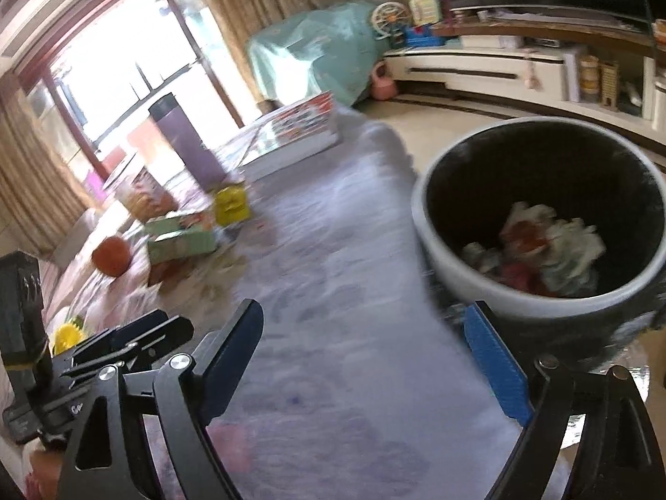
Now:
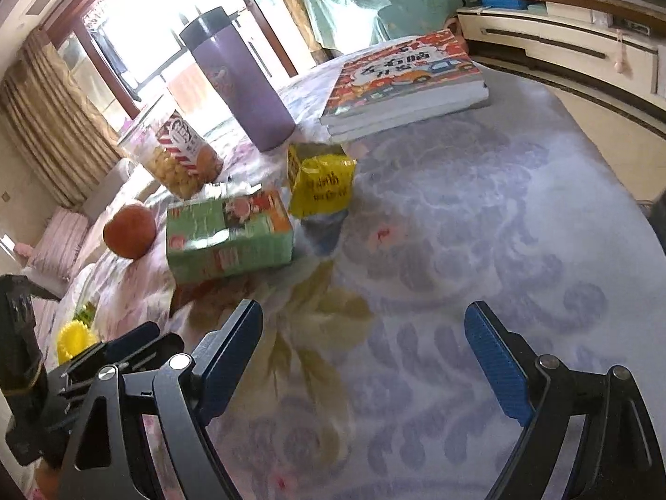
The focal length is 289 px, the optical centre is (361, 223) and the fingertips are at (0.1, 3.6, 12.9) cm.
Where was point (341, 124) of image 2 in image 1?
[250, 170]
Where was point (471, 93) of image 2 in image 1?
[325, 139]
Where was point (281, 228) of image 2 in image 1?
[207, 228]
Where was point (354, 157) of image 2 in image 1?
[255, 189]
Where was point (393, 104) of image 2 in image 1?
[280, 152]
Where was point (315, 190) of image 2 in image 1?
[225, 208]
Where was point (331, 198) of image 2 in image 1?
[236, 212]
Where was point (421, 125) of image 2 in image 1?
[296, 164]
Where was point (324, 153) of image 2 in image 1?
[230, 187]
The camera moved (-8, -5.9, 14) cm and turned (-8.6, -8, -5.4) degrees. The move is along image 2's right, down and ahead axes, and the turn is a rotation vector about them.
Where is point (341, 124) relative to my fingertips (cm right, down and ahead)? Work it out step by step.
Match in image 1: (250, 170)
Lens distortion: too large to triangulate
Depth ~ 26.2 cm
Right of the camera ~ -1.8 cm
Down from the camera ~ -9.4 cm
Offset = (right, down, depth) - fingertips = (-1.8, -9.4, 26.2) - (0.1, 3.6, 12.9) = (-1.9, -13.0, 13.3) cm
Between the fingers? no
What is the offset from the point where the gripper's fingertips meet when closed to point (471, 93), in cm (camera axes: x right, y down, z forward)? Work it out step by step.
Match in image 1: (325, 139)
Lens distortion: too large to triangulate
Depth ~ 22.0 cm
Right of the camera ~ 9.7 cm
Down from the camera ~ -11.4 cm
Offset = (right, down, depth) - fingertips = (9.7, -11.4, 22.0) - (0.1, 3.6, 12.9) = (9.6, -15.0, 9.1) cm
Between the fingers? no
